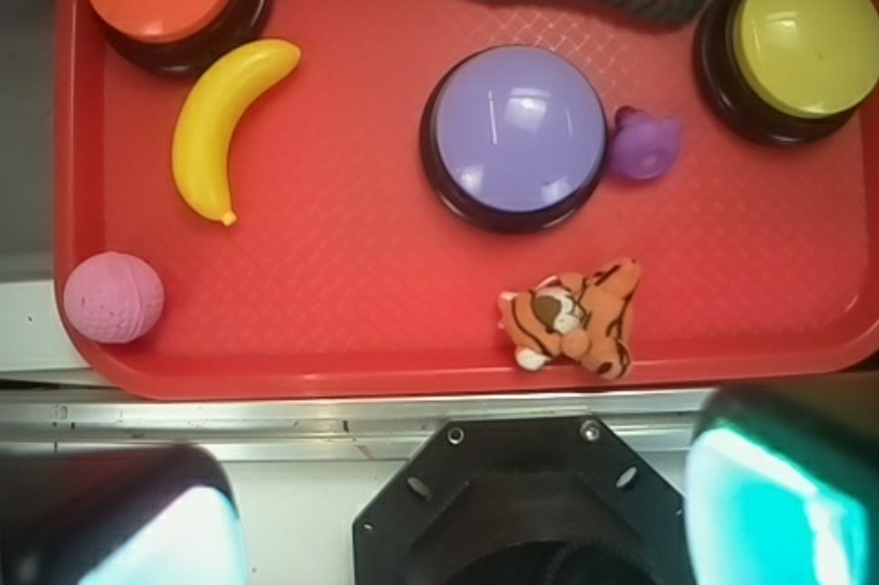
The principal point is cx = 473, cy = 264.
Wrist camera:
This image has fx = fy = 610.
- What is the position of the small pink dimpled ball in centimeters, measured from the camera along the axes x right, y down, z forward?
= (-15.6, 1.4, 25.7)
